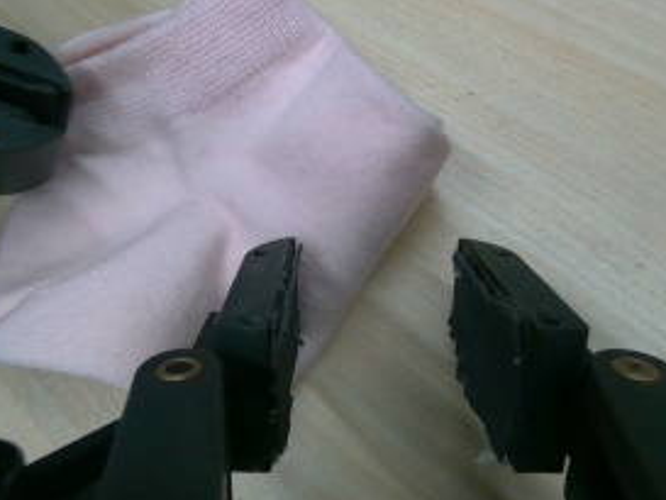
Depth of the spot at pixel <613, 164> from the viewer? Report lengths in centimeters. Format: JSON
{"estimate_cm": 11.7}

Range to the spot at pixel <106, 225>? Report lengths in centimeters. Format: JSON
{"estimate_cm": 10.4}

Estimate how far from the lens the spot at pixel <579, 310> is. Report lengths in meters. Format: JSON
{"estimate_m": 0.108}

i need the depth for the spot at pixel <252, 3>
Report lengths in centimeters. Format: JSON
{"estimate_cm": 10.8}

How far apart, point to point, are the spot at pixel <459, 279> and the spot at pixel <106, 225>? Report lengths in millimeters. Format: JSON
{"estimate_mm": 68}

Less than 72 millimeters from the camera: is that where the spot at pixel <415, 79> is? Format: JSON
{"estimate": false}

